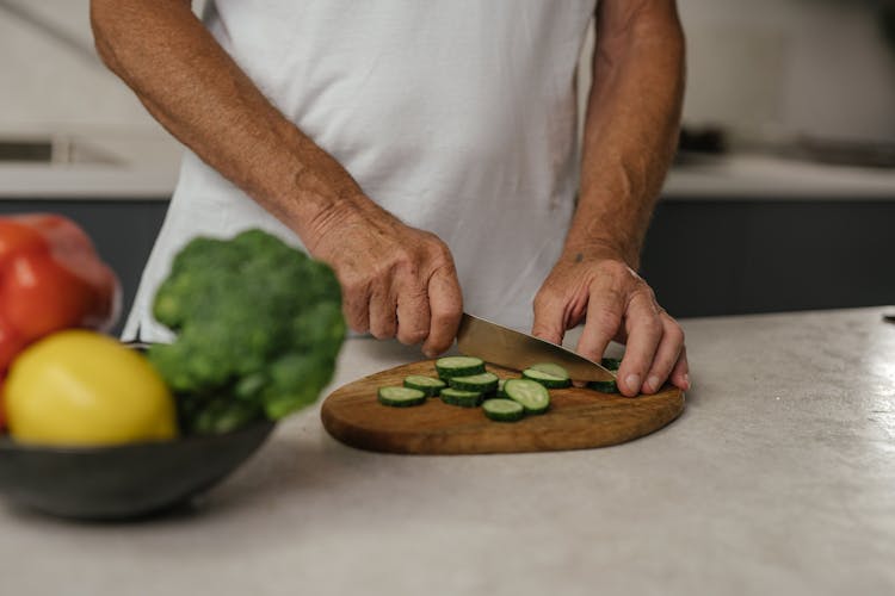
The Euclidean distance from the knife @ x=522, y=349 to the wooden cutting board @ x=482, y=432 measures 0.2 metres.
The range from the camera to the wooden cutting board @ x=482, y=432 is 1.3 metres.
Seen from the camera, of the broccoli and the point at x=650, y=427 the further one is the point at x=650, y=427.
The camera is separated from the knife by 1.5 metres.
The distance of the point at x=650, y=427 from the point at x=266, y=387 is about 0.4 metres.
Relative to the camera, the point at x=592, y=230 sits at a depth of 1.7 metres.
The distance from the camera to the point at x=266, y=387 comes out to 1.1 metres.
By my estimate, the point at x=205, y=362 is 1.1 metres from the camera.
